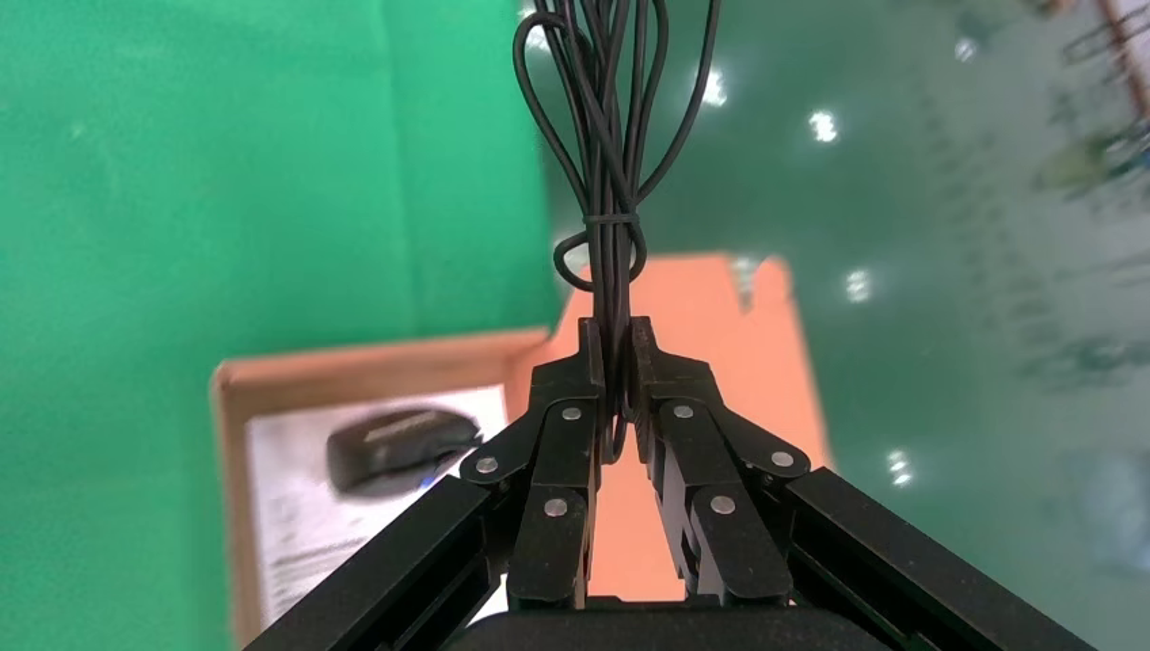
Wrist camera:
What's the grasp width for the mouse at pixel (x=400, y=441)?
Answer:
1.4 inches
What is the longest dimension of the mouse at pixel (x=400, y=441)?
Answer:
3.3 inches
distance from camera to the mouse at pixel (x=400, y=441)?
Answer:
12.9 inches
